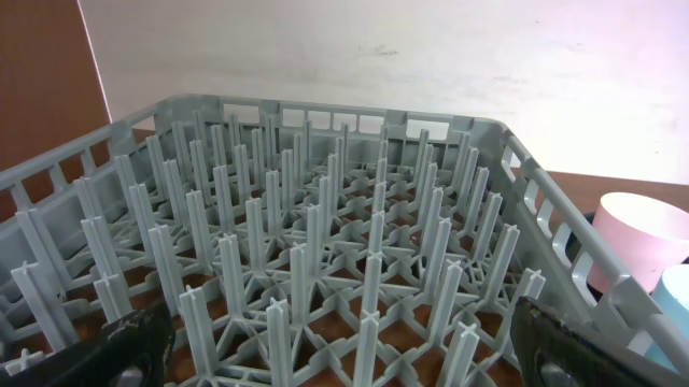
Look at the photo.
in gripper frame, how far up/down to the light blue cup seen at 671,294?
8.8 cm down

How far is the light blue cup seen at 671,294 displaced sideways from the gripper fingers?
21.6 cm to the right

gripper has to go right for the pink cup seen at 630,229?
yes

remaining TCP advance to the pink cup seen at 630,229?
18.3 cm

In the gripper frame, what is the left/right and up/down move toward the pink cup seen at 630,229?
24.5 cm to the right and 8.6 cm down

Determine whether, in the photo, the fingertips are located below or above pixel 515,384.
above

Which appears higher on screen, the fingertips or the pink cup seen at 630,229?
the pink cup seen at 630,229

